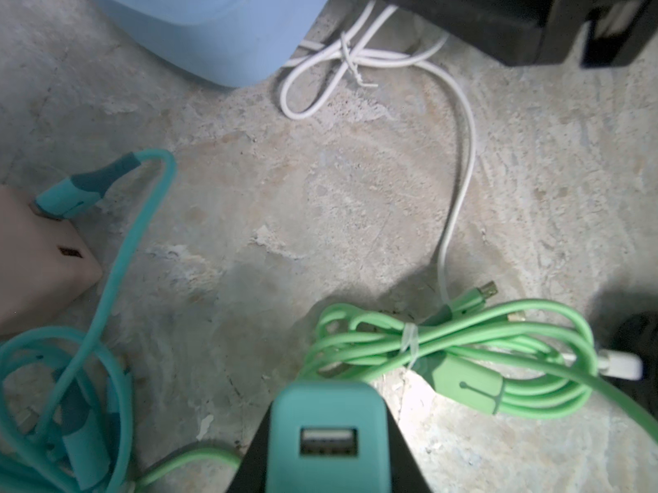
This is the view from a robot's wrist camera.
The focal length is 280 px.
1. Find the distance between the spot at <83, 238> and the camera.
The estimated depth of the spot at <83, 238> from the camera is 121mm.
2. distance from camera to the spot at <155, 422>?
In camera coordinates, the spot at <155, 422> has a depth of 117mm.
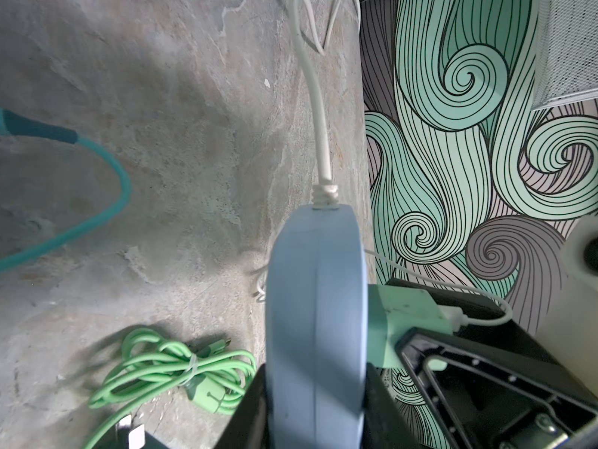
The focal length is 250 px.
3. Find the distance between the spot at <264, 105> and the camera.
The estimated depth of the spot at <264, 105> from the camera is 251mm.
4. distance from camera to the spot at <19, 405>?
In camera coordinates, the spot at <19, 405> has a depth of 112mm.
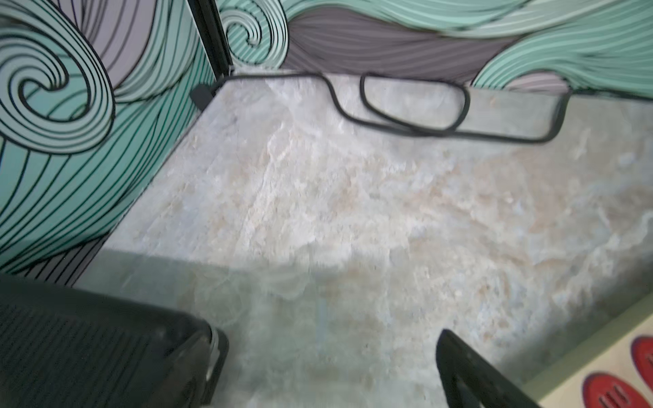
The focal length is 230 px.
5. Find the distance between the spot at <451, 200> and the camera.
The estimated depth of the spot at <451, 200> from the camera is 239mm.
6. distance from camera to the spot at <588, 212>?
In camera coordinates, the spot at <588, 212> has a depth of 226mm.
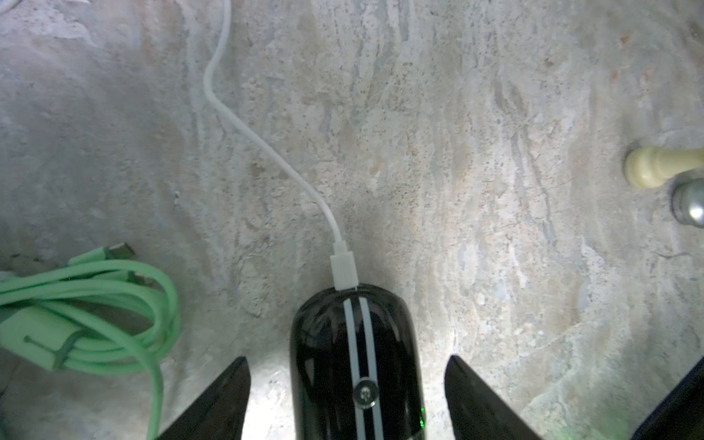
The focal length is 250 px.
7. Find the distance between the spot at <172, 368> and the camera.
The estimated depth of the spot at <172, 368> from the camera is 112mm.
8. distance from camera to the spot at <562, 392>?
In camera coordinates, the spot at <562, 392> has a depth of 151mm.
